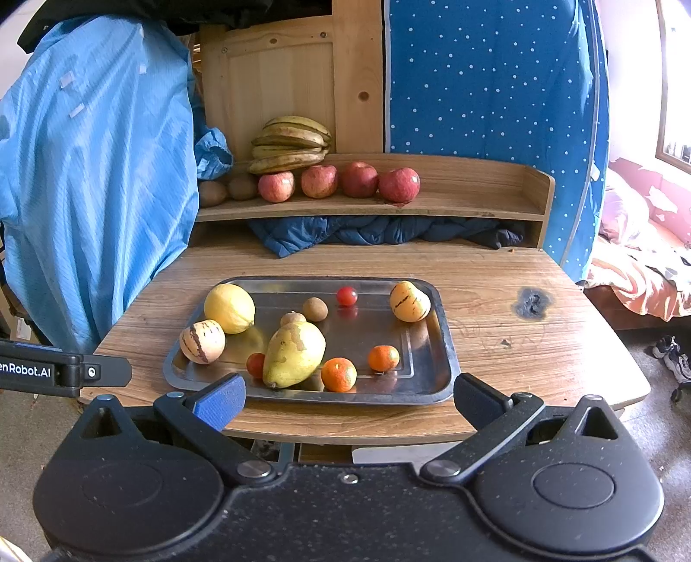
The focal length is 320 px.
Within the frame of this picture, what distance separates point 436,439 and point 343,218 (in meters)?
0.38

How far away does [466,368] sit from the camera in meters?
0.31

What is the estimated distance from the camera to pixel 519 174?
55.0cm

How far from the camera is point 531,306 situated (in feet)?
1.28

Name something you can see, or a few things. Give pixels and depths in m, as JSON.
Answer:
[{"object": "raised wooden shelf", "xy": [453, 203], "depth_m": 0.522}, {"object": "dark blue quilt", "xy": [368, 231], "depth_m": 0.538}, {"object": "lemon", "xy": [229, 308], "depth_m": 0.333}, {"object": "steel tray", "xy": [436, 346], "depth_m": 0.333}, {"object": "pear", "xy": [293, 347], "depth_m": 0.281}]

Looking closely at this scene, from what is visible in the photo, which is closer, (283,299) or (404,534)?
(404,534)

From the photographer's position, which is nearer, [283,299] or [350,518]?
[350,518]

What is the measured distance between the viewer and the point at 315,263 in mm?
497

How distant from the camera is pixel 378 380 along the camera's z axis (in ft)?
0.99

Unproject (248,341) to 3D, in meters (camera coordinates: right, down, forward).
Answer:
(-0.114, 0.048, 0.350)

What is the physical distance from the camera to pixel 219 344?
0.31 meters

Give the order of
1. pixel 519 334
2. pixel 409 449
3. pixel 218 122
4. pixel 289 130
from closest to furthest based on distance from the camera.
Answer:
pixel 409 449 < pixel 519 334 < pixel 289 130 < pixel 218 122

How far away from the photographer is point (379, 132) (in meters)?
0.54

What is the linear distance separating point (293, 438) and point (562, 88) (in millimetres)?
699

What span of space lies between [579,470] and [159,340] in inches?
16.36

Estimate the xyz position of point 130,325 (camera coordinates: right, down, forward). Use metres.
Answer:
(-0.303, 0.037, 0.370)

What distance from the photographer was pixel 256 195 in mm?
558

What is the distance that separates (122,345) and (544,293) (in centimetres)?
59.0
